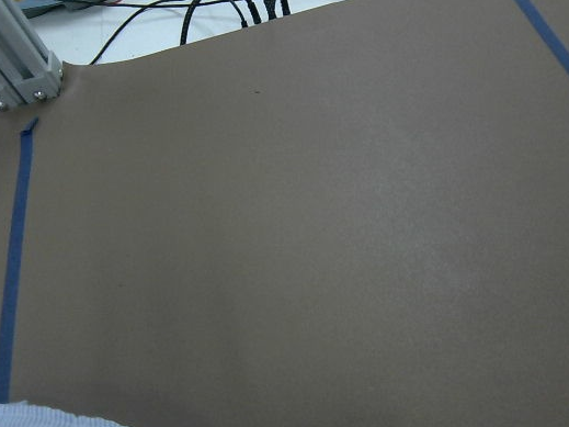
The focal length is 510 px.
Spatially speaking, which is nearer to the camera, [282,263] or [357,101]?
[282,263]

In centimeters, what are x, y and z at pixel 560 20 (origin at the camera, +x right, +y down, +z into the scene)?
(20.4, -14.3, 37.7)

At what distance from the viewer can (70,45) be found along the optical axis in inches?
25.25

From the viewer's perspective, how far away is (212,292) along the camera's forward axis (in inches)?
11.92

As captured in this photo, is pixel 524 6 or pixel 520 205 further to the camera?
pixel 524 6

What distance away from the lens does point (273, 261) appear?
30.7 centimetres

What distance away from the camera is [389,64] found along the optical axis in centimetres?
38.2

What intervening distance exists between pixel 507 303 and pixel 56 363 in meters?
0.256

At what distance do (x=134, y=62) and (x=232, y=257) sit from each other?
217mm

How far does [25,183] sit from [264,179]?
18.2 centimetres

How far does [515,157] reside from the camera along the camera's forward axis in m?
0.319

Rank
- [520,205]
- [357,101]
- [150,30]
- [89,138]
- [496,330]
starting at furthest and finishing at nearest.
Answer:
1. [150,30]
2. [89,138]
3. [357,101]
4. [520,205]
5. [496,330]

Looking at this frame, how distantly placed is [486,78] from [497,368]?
205mm

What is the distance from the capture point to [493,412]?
0.242 metres

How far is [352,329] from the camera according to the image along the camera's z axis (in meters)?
0.276

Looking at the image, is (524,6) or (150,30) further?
(150,30)

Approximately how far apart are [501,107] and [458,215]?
93mm

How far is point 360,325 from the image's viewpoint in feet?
0.906

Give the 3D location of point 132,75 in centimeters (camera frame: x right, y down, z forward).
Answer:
(-12.7, -11.5, 42.4)

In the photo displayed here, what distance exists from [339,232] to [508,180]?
0.108 meters

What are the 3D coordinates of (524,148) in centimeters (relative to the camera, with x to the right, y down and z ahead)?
(15.2, -4.1, 32.1)

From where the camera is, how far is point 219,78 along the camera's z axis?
40.4 centimetres

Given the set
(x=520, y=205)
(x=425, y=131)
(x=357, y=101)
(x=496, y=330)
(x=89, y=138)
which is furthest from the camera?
(x=89, y=138)
